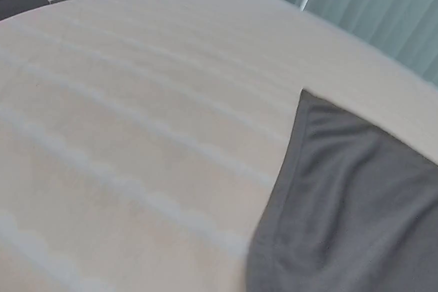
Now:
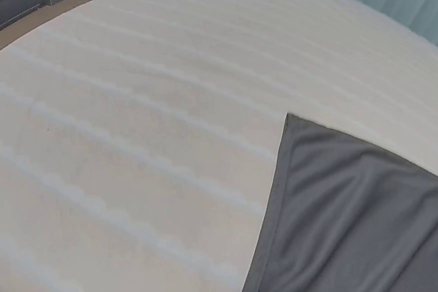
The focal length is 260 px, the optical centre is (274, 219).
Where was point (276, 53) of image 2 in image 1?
[277, 56]
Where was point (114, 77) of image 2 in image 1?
[115, 52]
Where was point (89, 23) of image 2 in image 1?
[93, 11]
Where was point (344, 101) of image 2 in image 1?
[343, 102]
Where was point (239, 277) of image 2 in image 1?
[245, 246]
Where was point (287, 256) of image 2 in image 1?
[300, 227]
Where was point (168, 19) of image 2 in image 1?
[172, 17]
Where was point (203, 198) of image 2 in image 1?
[204, 161]
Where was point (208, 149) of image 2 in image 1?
[210, 119]
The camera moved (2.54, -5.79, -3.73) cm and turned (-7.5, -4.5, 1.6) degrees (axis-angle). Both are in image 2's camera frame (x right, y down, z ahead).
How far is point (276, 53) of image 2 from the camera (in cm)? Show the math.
Match in image 1: (277, 56)
Lens distortion: too large to triangulate
Estimated depth: about 44.9 cm
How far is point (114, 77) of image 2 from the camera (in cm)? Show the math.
Match in image 1: (115, 52)
Lens distortion: too large to triangulate
Estimated depth: about 30.7 cm
